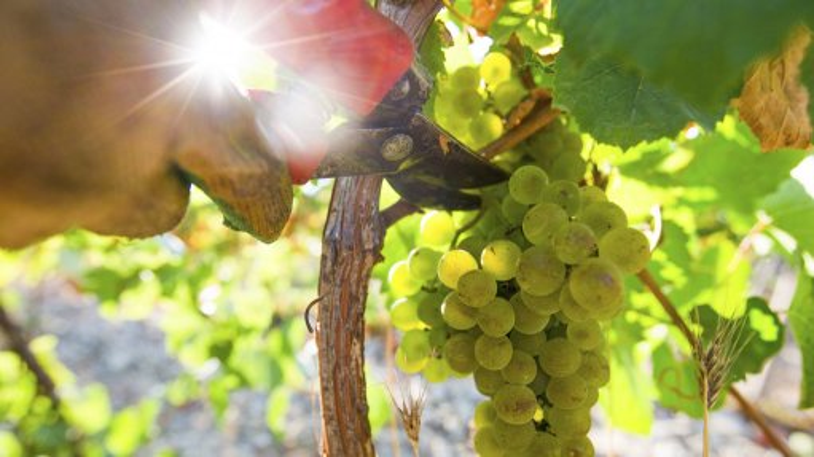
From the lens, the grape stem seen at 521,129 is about 415 mm away.
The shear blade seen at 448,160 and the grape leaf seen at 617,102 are 53 mm apart.
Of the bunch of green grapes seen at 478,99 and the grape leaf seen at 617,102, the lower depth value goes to the grape leaf.
